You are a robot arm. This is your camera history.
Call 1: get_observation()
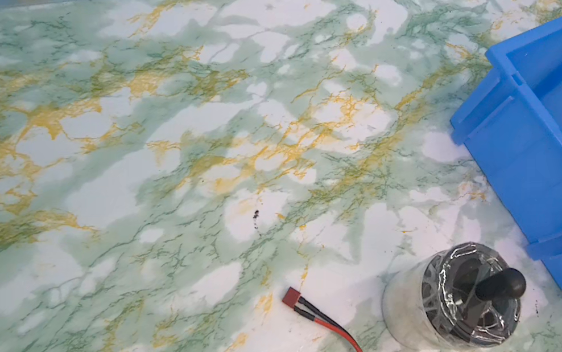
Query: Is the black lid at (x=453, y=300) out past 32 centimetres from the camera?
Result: Nope
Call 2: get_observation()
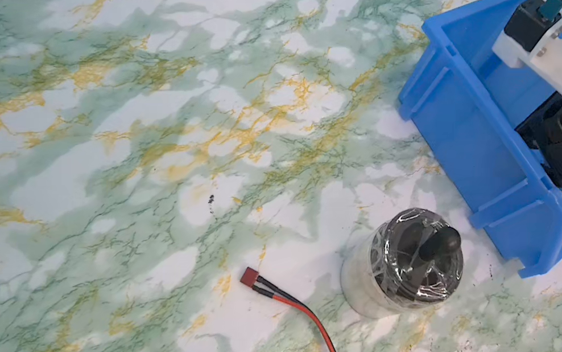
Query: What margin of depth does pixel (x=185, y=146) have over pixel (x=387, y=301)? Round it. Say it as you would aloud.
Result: Eleven centimetres
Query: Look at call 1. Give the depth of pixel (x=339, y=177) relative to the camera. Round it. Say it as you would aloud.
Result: Thirty-eight centimetres
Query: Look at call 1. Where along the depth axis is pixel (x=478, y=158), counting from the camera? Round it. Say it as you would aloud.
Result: Thirty-nine centimetres
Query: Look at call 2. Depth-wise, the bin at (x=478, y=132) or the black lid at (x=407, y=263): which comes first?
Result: The black lid
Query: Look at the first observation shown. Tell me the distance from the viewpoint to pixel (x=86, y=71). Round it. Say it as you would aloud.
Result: Thirty-nine centimetres
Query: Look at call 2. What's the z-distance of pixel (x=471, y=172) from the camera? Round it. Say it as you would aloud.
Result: Thirty-seven centimetres
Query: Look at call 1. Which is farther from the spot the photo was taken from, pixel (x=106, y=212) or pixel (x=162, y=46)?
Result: Pixel (x=162, y=46)
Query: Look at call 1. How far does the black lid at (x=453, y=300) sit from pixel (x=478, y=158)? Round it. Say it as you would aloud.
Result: Twenty-one centimetres
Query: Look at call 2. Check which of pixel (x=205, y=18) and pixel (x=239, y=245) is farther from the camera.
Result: Pixel (x=205, y=18)
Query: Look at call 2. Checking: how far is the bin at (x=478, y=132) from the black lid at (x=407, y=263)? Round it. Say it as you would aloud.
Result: Sixteen centimetres
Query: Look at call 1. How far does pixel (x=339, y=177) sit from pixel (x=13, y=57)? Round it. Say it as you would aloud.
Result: Thirty-one centimetres
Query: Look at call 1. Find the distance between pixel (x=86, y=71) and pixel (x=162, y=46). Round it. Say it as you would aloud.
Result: Seven centimetres
